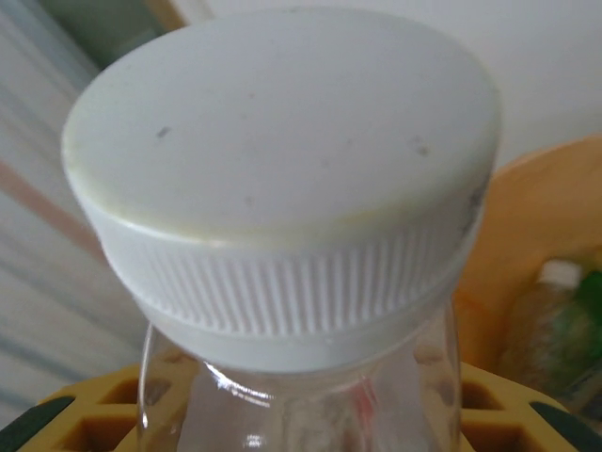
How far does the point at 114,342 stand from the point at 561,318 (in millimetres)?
815

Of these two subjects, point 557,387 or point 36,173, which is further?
point 36,173

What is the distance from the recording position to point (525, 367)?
0.319 m

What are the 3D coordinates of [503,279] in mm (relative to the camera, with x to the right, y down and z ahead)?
(201, 54, 362)

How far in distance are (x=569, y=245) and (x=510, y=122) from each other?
23.7 cm

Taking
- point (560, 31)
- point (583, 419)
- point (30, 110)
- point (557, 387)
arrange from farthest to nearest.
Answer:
1. point (30, 110)
2. point (560, 31)
3. point (557, 387)
4. point (583, 419)

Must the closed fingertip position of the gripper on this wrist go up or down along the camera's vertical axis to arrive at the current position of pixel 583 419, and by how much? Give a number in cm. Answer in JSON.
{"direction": "down", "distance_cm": 10.3}

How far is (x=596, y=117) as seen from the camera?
0.459 meters

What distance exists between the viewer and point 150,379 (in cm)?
7.0

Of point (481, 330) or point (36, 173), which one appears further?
point (36, 173)

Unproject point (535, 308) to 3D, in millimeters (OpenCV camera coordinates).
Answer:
(217, 78, 337)

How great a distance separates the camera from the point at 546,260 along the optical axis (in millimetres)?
359

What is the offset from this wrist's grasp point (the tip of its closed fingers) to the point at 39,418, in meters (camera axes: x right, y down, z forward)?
(-0.042, -0.003, -0.036)

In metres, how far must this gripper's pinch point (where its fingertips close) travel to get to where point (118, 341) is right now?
0.851

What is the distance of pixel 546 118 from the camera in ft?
1.603

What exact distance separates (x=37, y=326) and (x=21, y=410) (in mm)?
151

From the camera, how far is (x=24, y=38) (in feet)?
2.155

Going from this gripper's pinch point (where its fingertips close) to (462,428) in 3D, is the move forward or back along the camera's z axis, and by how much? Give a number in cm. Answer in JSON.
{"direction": "back", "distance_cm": 3.7}

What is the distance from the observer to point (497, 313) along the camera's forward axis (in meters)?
0.371

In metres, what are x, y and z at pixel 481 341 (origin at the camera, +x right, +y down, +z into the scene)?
(0.175, 0.113, 0.352)

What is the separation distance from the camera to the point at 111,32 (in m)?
0.732

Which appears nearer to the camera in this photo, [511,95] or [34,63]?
[511,95]

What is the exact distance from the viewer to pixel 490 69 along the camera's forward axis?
1.543 feet

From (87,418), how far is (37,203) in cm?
77.7

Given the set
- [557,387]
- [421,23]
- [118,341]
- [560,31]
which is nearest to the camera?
[557,387]

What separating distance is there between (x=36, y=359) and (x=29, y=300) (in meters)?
0.113
